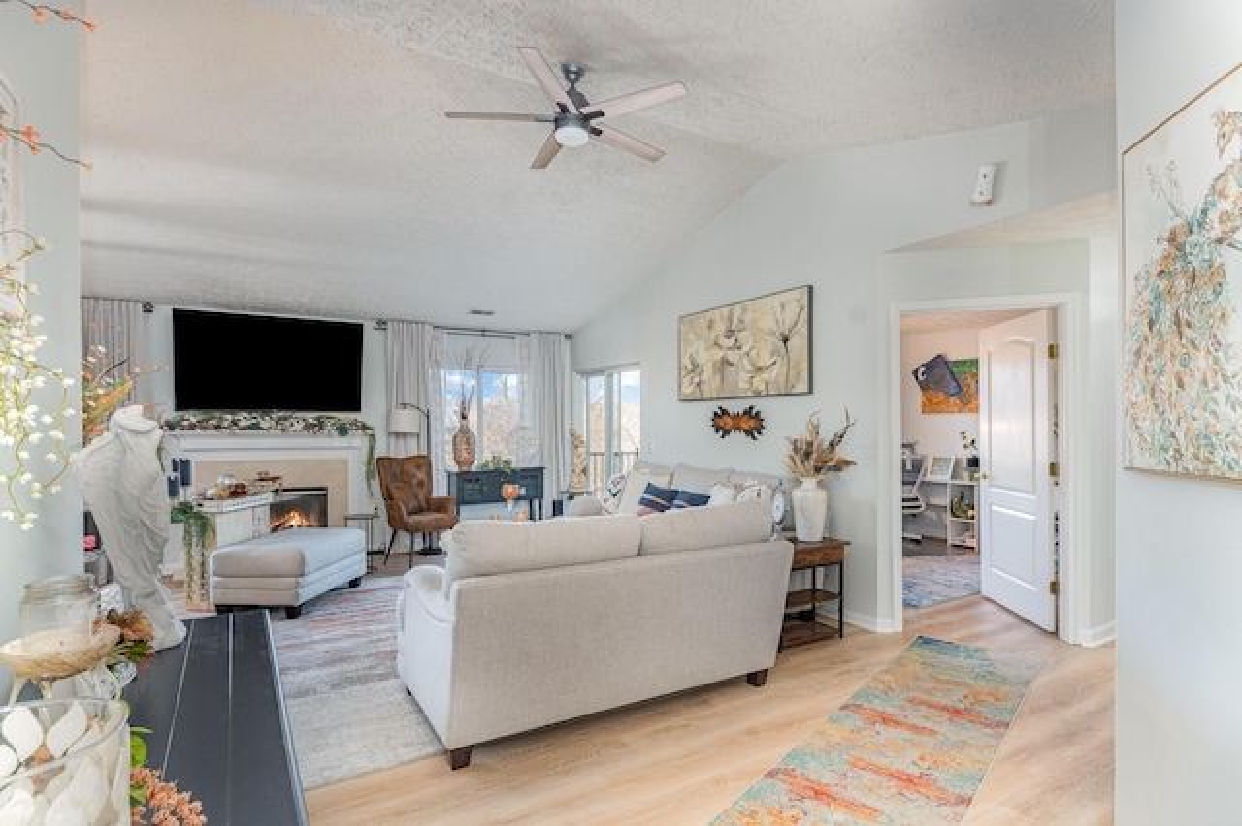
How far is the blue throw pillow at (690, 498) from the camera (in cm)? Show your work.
Endpoints: (673, 500), (710, 500)
Actual span ≈ 26.9 cm
Span in pixels = 710 − 673 = 37 px
Focal length ≈ 620 px
Depth = focal length × actual span ÷ span in pixels = 620 × 26.9 ÷ 37 = 450.8 cm
